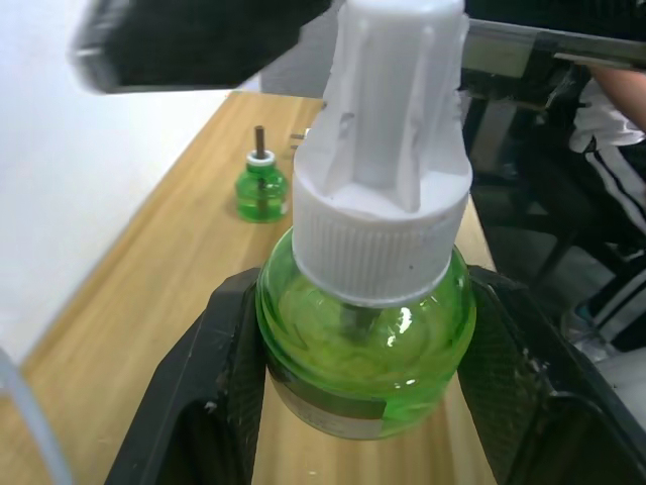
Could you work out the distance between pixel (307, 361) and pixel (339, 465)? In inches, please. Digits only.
6.1
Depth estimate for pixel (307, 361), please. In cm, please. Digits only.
6.8
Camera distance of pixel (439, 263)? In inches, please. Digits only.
2.4
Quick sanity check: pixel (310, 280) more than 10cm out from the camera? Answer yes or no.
No.
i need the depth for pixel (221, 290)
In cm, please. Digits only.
7.7
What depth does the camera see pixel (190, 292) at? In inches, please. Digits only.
10.6
